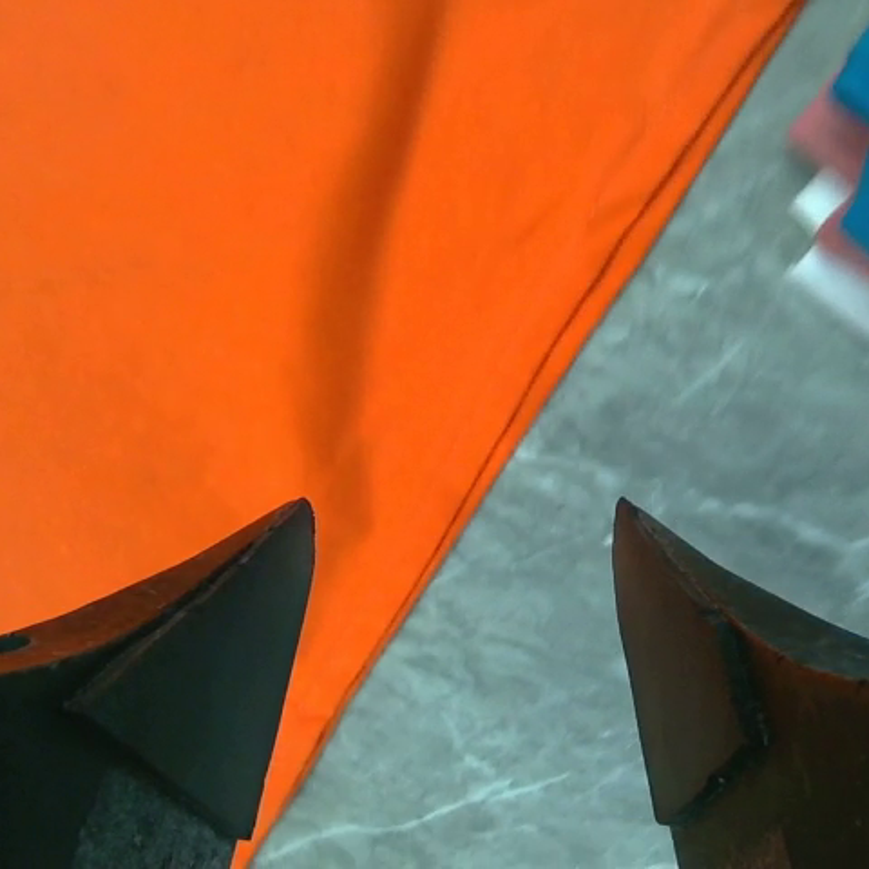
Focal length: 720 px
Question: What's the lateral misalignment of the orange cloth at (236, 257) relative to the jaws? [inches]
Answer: From here, 2.9 in left.

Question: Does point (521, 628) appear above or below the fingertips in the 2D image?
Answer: Point (521, 628) appears below the fingertips in the 2D image.

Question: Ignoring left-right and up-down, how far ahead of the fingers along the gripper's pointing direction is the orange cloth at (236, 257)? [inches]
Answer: About 4.1 in along the axis.

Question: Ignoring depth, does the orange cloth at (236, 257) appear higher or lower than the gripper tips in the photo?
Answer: The orange cloth at (236, 257) is higher in the photo.

